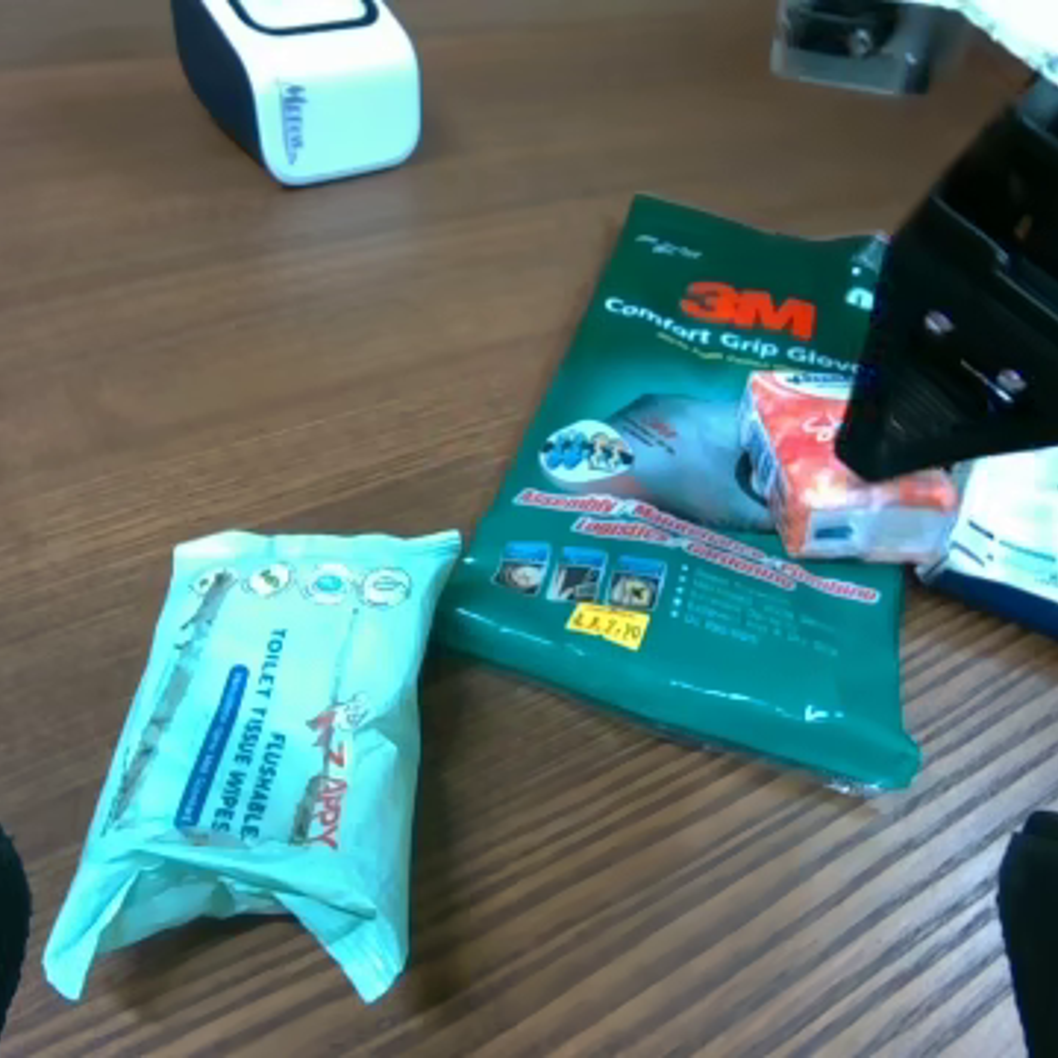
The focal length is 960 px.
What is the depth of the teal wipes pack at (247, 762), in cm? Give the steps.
Actual size ~ 6.5 cm
Edge pixels: (117, 745), (411, 784)
Size in pixels = sqrt((411 - 117)**2 + (784 - 745)**2) = 297 px
Depth = focal length * actual size / size in pixels = 960 * 6.5 / 297 = 21.0 cm
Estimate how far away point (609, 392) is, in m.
0.35
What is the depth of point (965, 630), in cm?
30.9
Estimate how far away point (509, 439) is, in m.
0.35
